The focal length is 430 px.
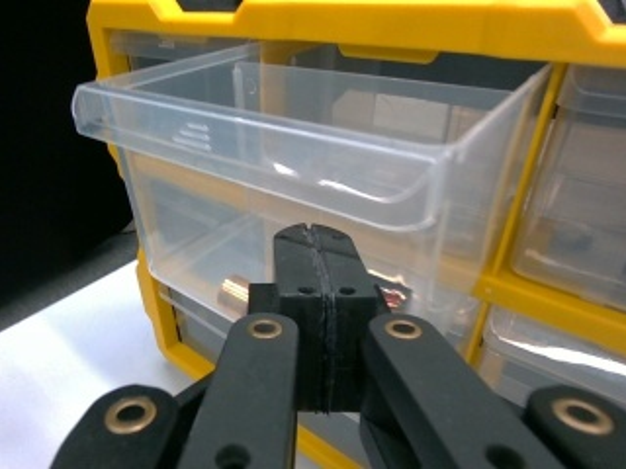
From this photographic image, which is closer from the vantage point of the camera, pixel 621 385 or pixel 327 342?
pixel 327 342

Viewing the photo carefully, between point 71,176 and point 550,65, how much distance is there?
1.420 meters

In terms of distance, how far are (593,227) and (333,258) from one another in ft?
0.359

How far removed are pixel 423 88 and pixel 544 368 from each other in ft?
0.402

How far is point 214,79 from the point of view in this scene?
0.174 m

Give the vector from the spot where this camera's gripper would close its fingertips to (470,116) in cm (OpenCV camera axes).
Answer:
(5.8, -4.9, 4.6)

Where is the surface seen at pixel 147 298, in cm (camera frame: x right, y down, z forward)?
(-14.6, 5.6, 36.3)

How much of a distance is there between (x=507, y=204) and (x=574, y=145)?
0.027 m

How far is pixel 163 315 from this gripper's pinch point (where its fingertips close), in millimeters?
294

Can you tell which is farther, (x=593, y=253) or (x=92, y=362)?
(x=92, y=362)

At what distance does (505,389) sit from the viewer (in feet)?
0.665

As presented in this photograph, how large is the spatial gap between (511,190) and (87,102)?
142 millimetres

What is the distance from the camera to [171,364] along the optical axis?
15.85 inches

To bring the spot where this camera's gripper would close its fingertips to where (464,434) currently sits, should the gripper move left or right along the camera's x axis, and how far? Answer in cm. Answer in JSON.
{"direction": "right", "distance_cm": 2.1}

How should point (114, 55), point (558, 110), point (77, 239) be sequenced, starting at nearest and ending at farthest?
point (558, 110), point (114, 55), point (77, 239)

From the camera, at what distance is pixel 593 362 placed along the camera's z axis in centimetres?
17.0

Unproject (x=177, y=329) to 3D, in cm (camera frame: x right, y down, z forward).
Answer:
(-12.7, 8.8, 38.5)

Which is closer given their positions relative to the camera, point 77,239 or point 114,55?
point 114,55

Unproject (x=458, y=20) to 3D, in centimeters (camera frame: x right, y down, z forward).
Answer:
(4.7, -7.0, 14.3)

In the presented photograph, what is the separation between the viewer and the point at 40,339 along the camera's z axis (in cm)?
41.8

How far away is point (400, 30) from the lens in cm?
15.4

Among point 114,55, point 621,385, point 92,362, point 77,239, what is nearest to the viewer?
point 621,385

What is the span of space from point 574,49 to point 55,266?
154.4cm

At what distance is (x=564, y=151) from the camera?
0.150 m

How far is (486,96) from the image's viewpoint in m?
0.151

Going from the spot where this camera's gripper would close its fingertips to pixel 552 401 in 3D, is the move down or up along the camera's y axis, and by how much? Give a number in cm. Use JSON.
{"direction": "down", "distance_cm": 1.7}

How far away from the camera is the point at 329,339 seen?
3.31 inches
